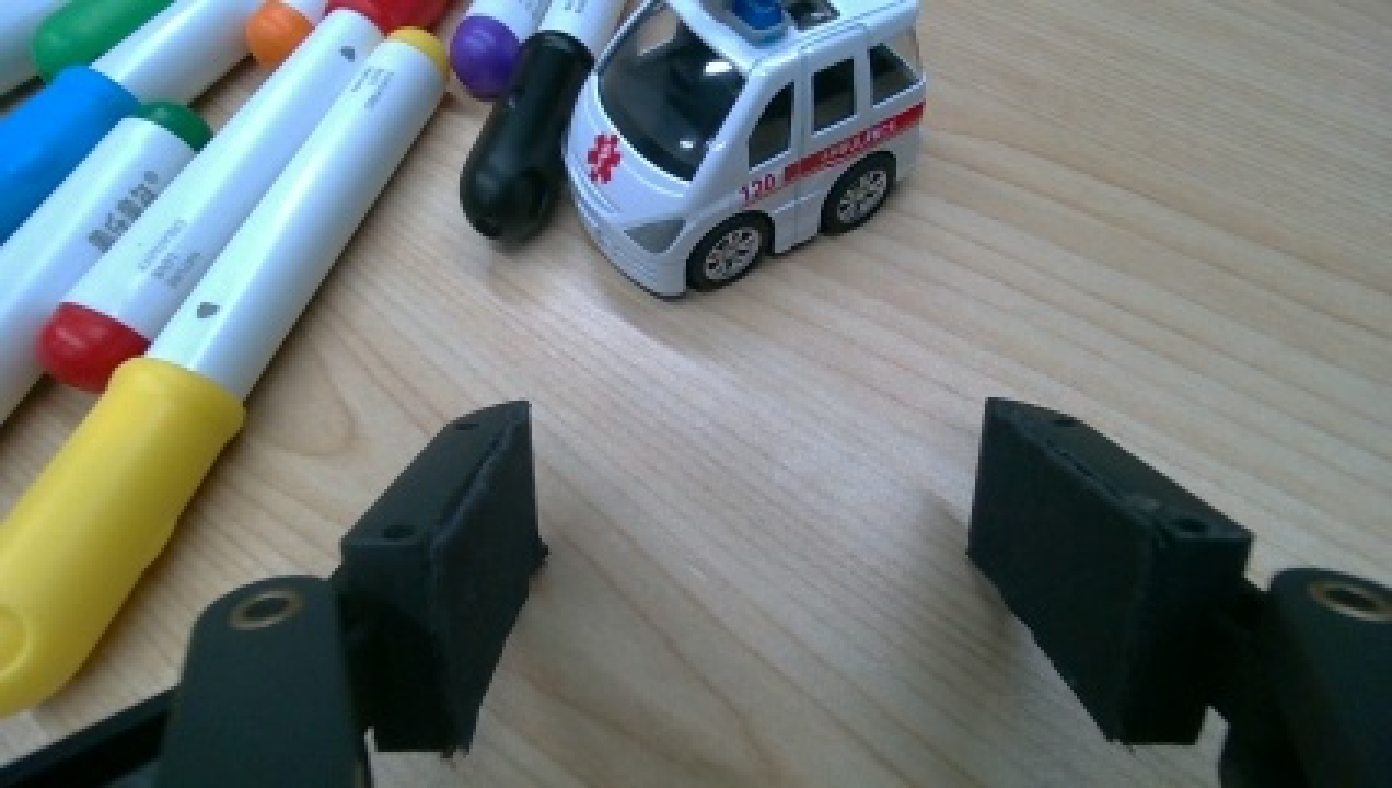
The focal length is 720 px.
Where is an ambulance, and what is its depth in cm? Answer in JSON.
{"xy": [746, 123], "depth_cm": 10.6}
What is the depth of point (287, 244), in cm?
11.9
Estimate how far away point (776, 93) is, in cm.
10.6
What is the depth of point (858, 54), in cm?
11.0
